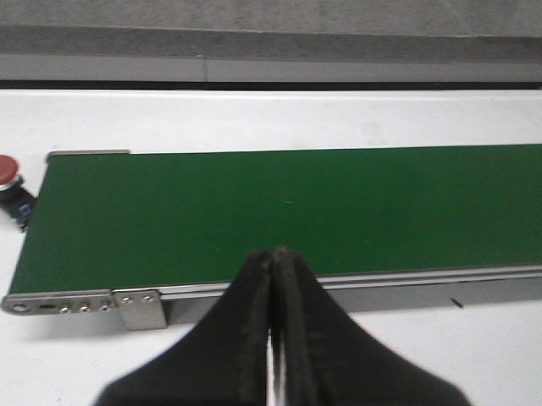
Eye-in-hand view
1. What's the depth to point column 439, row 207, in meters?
Roughly 0.40 meters from the viewpoint.
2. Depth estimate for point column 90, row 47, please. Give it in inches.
Roughly 21 inches.
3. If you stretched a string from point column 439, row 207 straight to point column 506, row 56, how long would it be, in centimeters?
Around 35 centimeters, point to point.
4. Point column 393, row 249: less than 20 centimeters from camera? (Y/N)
N
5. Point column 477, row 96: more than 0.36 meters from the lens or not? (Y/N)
Y
